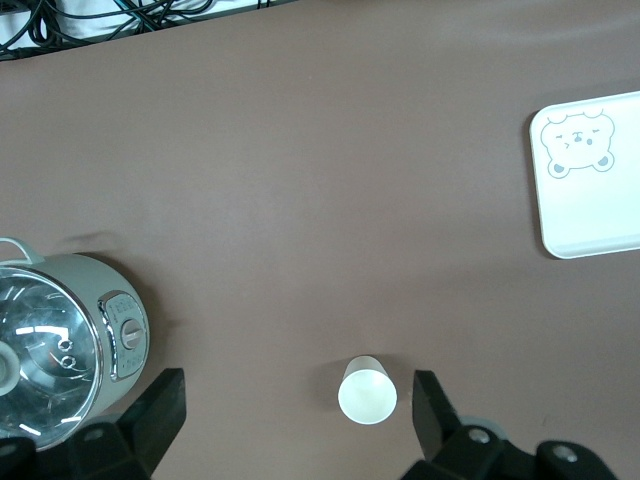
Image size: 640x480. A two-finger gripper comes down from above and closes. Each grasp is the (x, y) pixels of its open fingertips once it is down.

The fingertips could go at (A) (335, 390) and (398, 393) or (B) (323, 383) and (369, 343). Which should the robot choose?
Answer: A

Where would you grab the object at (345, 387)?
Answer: [[334, 390], [399, 385]]

